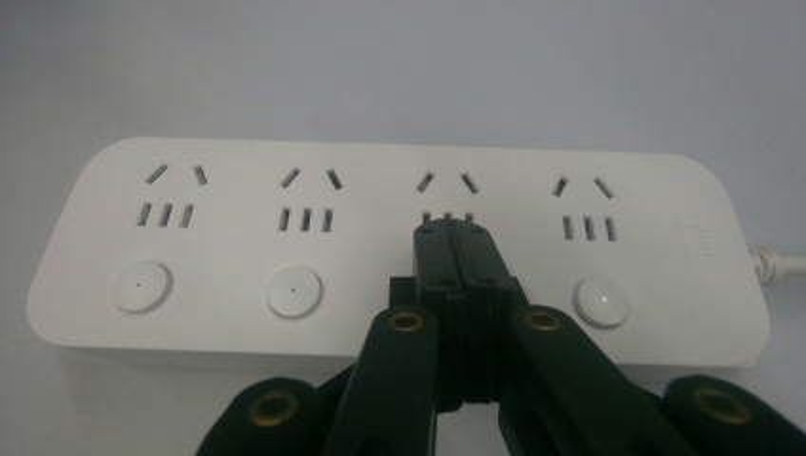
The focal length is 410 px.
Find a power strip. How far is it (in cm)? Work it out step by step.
Pixel: (230, 246)
Endpoints: (47, 247), (751, 267)
Size in the image = sqrt((751 - 47)**2 + (267 - 247)**2) = 704 px
Real size ~ 20.1 cm
Depth = focal length * real size / size in the image = 410 * 20.1 / 704 = 11.7 cm
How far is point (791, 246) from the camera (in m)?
0.154
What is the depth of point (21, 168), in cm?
16.5
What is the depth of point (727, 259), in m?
0.117
